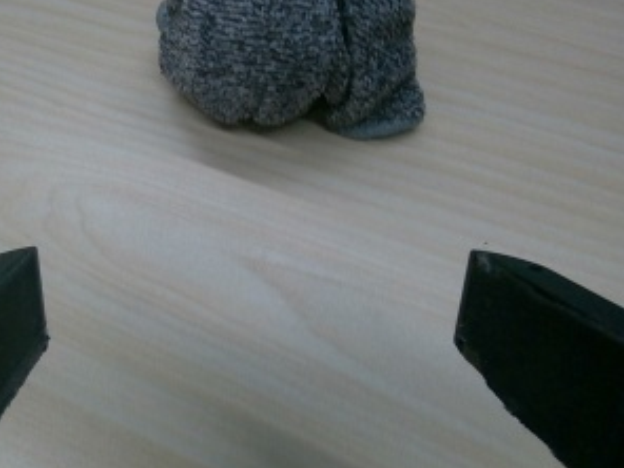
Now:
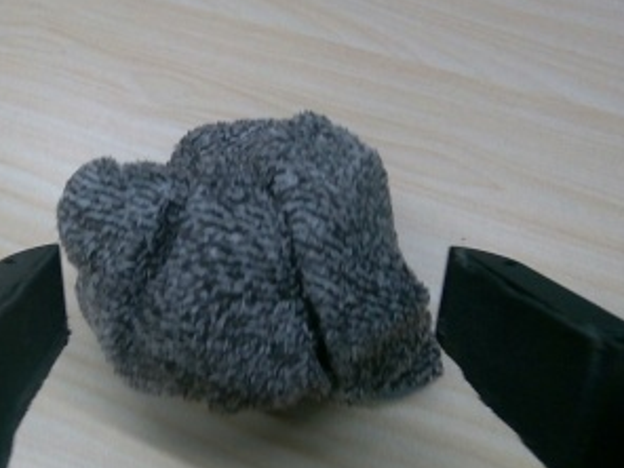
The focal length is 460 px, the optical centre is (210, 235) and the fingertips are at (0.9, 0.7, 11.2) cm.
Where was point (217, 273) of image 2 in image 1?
out of view
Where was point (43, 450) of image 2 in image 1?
[109, 165]
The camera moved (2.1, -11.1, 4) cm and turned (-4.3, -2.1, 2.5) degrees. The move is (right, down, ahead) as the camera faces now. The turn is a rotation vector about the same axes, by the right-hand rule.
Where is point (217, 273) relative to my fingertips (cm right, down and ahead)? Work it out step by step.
In image 1: out of view, so can't triangulate
Depth by eye ≈ 10.2 cm
Right of the camera = (x - centre x) · depth / focal length = (217 - 210) · 10.2 / 460 = 0.2 cm
Down from the camera = (y - centre y) · depth / focal length = (273 - 235) · 10.2 / 460 = 0.8 cm
From the fingertips = (right, down, depth) - fingertips = (0.2, 0.8, 10.2) - (0.9, 0.7, 11.2) = (-0.7, 0.1, -1.0) cm
Between the fingers? yes
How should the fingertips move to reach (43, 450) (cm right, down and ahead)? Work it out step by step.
In image 1: (109, 165)
Lens distortion: small
With the camera's turn undone = (109, 165) rotated by (4.3, 2.1, -2.5) degrees = (122, 134)
Shift in y = 134 - 450 = -316 px
Pixels from centre = 134 - 235 = -101 px
Depth = (focal length · move down - pixels from centre · move ahead) / shift = (460 · (-11.1) - (-101) · 4) / (-316) = (-5106 - (-404)) / (-316) = -4702 / (-316) = 14.9 cm
Right of the camera = (x - centre x) · depth / focal length = (43 - 210) · 14.9 / 460 = -5.4 cm
Down from the camera = (y - centre y) · depth / focal length = (450 - 235) · 14.9 / 460 = 7.0 cm
From the fingertips = (right, down, depth) - fingertips = (-5.4, 7.0, 14.9) - (0.9, 0.7, 11.2) = (-6.3, 6.3, 3.7) cm
Between the fingers? no
